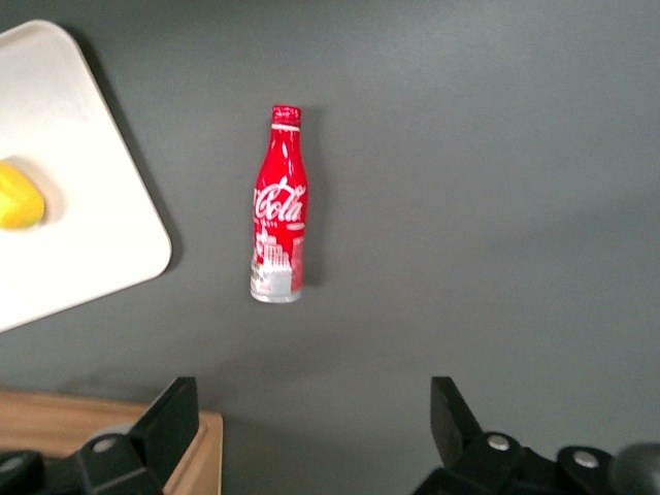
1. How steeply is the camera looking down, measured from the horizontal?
76 degrees
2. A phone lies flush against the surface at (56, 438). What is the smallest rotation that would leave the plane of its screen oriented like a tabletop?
90 degrees
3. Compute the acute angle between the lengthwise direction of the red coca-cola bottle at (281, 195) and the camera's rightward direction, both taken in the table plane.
86 degrees
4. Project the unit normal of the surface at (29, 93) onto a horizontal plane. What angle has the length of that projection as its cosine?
90 degrees
